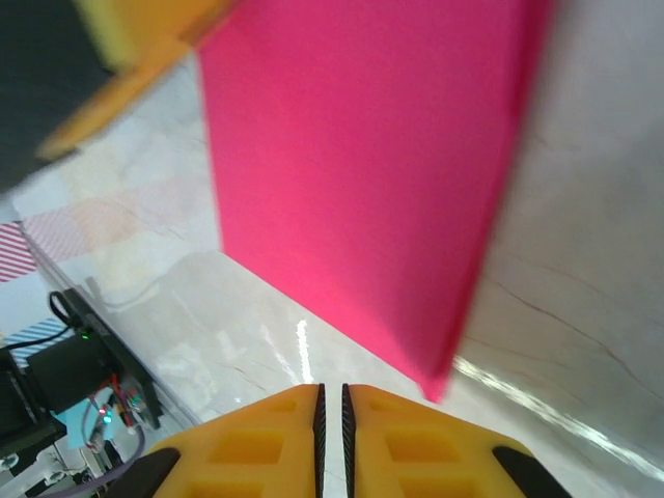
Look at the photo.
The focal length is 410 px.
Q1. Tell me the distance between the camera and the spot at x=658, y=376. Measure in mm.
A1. 64 millimeters.

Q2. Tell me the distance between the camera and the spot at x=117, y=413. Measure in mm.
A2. 415 millimeters.

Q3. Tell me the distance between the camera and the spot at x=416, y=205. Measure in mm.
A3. 85 millimeters.

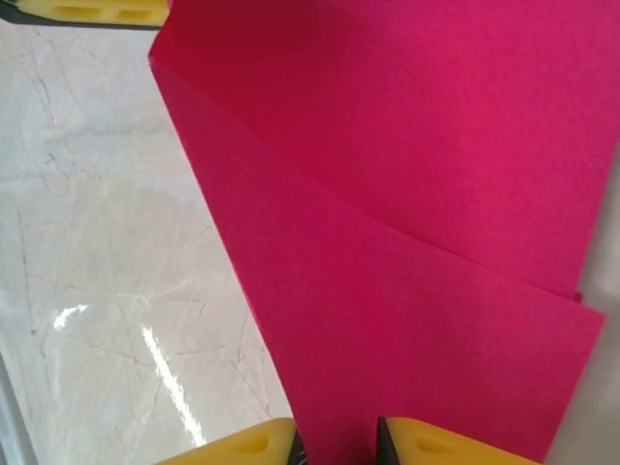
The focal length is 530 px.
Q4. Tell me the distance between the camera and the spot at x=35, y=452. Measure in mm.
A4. 192 millimeters.

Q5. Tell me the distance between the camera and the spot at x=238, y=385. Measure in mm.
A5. 140 millimeters.

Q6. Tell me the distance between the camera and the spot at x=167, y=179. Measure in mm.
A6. 167 millimeters.

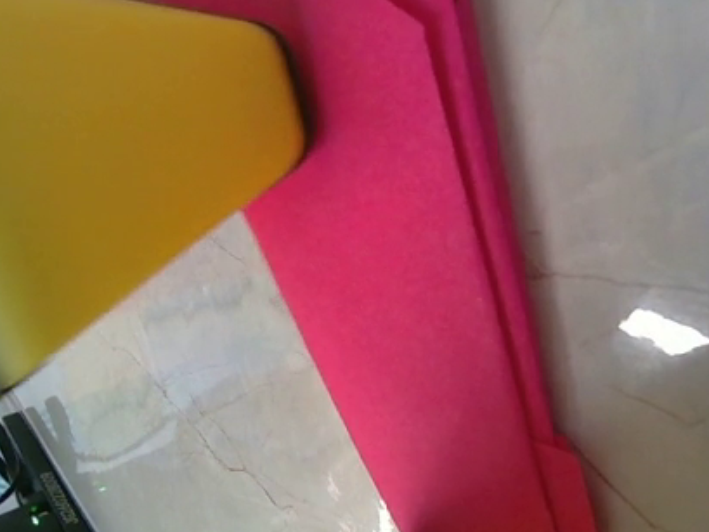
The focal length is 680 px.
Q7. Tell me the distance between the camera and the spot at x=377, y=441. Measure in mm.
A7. 91 millimeters.

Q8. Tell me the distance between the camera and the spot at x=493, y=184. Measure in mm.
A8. 63 millimeters.

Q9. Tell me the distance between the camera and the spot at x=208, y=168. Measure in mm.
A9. 70 millimeters.

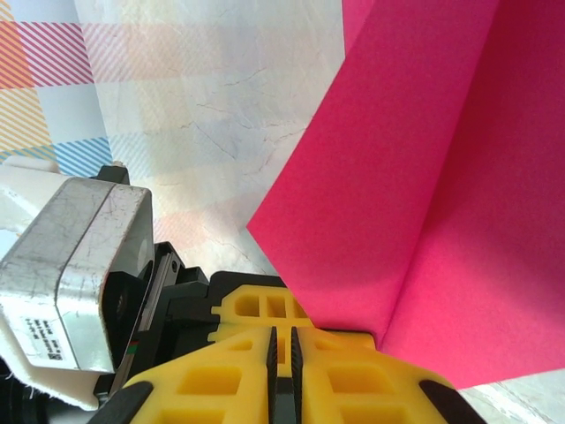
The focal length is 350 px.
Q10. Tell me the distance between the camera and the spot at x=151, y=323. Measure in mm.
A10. 137 millimeters.

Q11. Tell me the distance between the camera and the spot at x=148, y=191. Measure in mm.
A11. 103 millimeters.

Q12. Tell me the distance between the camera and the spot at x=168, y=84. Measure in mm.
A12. 268 millimeters.

